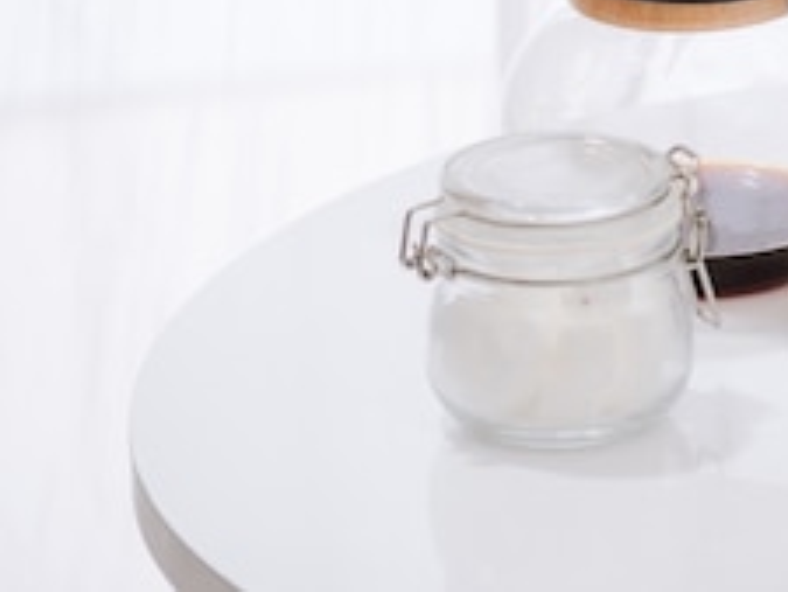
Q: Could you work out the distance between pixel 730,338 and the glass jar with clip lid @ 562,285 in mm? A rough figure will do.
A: Best guess: 92 mm.
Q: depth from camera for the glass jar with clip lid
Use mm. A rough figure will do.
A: Maybe 1085 mm.
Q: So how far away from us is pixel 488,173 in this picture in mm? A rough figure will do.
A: I'd estimate 1110 mm.
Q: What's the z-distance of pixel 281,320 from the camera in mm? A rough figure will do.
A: 1187 mm or so.
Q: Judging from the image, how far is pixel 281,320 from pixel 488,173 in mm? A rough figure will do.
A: Roughly 114 mm.
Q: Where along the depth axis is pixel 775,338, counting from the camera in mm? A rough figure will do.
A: It's 1164 mm away.
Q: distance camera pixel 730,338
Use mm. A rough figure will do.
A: It's 1165 mm away.
